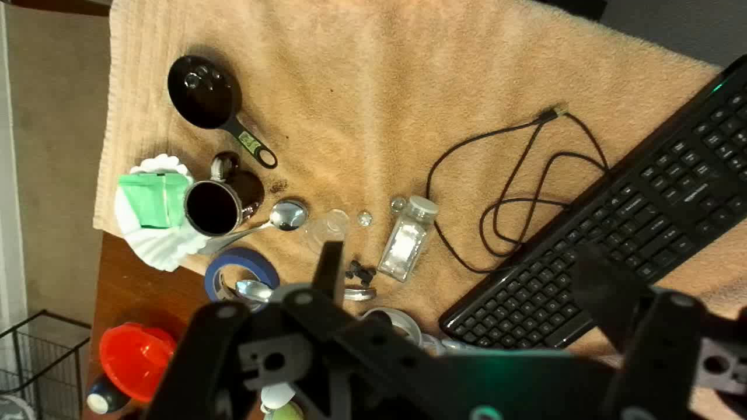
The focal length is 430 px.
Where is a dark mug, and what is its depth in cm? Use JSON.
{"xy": [224, 199], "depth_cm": 53.7}
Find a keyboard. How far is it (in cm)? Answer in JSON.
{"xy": [655, 212], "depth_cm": 48.4}
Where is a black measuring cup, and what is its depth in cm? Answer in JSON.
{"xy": [203, 88], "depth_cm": 55.6}
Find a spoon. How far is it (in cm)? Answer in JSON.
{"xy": [289, 214], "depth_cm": 57.7}
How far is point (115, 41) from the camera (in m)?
0.572
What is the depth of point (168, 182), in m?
0.580
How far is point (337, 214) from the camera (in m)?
0.581
